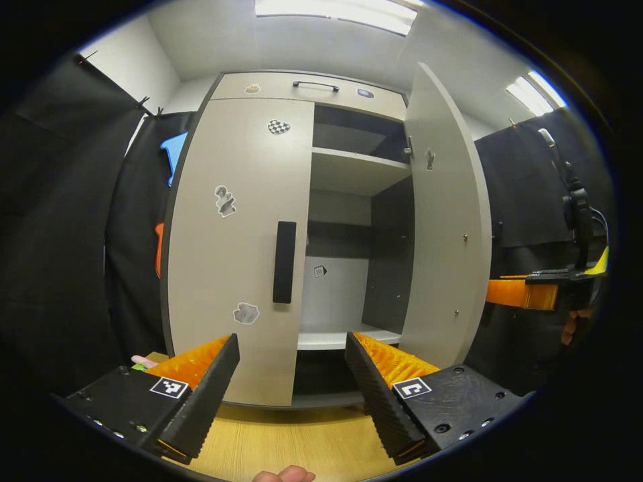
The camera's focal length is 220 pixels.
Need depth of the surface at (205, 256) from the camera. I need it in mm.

about 314 millimetres

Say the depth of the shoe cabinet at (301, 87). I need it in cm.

about 37.9 centimetres

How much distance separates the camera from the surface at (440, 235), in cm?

about 33.9 centimetres

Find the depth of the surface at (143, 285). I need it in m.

about 0.594 metres

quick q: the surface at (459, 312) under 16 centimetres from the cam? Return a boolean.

false

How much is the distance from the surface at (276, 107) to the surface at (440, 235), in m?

about 0.429 metres

